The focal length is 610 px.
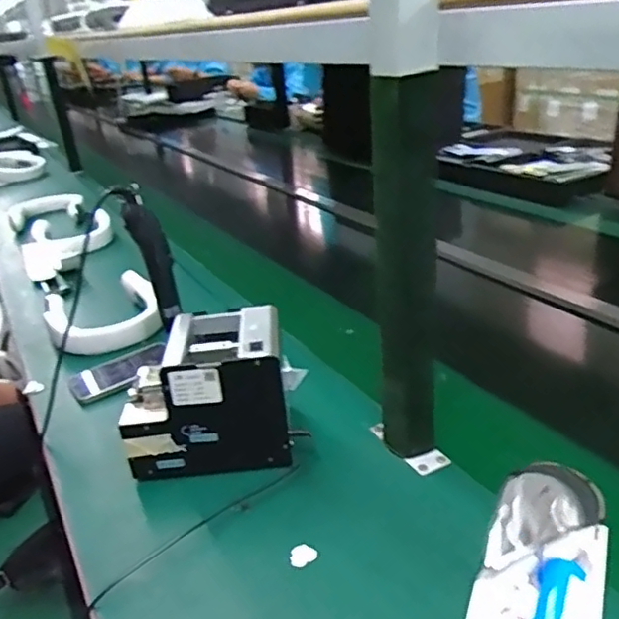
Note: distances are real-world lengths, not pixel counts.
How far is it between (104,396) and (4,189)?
1604 millimetres

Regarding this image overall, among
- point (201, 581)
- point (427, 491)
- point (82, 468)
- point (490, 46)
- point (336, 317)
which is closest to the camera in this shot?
point (490, 46)

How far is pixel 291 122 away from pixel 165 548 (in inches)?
90.17

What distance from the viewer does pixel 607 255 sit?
146.0 centimetres

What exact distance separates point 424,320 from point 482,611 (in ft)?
1.255

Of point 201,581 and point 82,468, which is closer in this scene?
point 201,581

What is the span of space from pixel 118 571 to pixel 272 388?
230 millimetres

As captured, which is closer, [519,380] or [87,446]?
[87,446]

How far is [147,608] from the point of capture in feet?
1.762

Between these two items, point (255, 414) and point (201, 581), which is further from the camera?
point (255, 414)

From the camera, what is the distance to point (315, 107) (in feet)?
8.114

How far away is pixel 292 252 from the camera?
236.9 centimetres

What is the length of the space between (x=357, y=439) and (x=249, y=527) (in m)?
0.181

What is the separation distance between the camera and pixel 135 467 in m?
0.651

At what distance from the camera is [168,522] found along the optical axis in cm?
60.4

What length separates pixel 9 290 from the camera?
1205 mm

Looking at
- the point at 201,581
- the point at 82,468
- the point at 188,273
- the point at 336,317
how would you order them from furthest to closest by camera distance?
the point at 188,273
the point at 336,317
the point at 82,468
the point at 201,581

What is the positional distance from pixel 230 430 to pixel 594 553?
0.421 metres

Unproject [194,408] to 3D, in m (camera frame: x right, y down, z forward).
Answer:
(-0.122, 0.106, 0.636)

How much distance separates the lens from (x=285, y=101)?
2724 millimetres

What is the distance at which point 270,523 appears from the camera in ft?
1.991

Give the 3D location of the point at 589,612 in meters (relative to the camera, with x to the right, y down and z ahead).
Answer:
(0.127, 0.138, 0.273)

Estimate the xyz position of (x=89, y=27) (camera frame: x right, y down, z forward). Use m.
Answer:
(-0.561, -0.714, 1.562)
